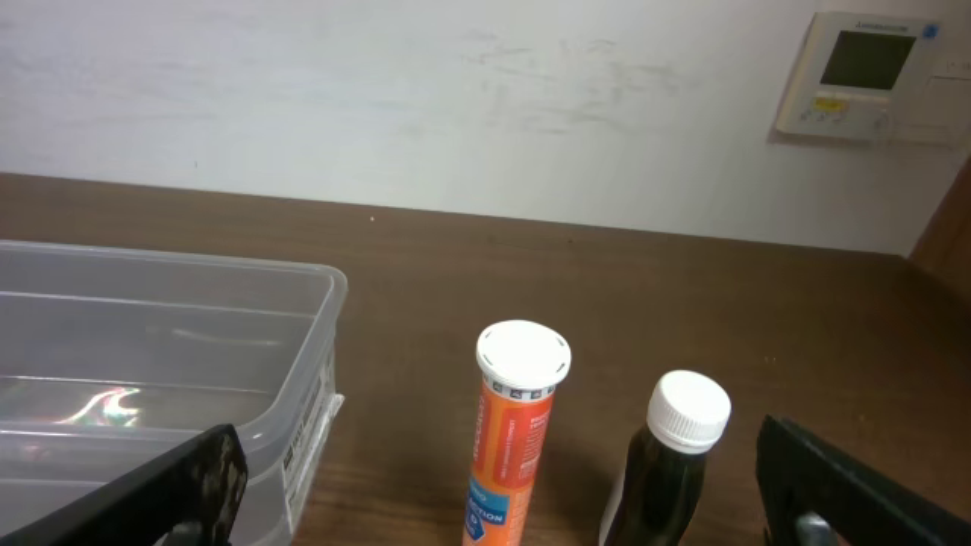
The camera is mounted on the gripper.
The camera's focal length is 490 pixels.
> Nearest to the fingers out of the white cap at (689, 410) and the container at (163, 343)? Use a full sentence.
Of the white cap at (689, 410) and the container at (163, 343), the manipulator's fingertips sit nearer to the white cap.
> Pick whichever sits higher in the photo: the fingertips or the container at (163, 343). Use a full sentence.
In the photo, the container at (163, 343) appears higher than the fingertips.
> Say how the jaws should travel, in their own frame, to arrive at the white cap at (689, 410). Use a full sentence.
Measured from the fingertips in gripper coordinates, the white cap at (689, 410) lies 79 mm right, 55 mm down and 77 mm forward.
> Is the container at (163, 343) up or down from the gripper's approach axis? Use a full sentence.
To aim directly at the container at (163, 343), the end effector must shift, in its own frame, down.
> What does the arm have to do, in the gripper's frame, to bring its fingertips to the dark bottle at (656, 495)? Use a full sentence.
In the tool frame, the dark bottle at (656, 495) is offset from the fingertips by 72 mm right, 96 mm down and 74 mm forward.
